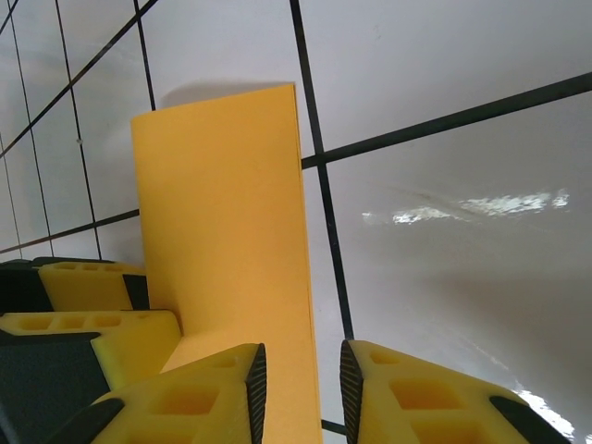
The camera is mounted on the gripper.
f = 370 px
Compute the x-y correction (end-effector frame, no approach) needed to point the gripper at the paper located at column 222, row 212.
3.3 centimeters left and 0.8 centimeters up, then it's aligned.
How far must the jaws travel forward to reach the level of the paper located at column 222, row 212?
That'd be 7.3 centimeters.
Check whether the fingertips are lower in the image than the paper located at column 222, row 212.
Yes.
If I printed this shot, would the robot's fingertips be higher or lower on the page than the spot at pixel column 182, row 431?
In the shot, the robot's fingertips appear higher than the spot at pixel column 182, row 431.
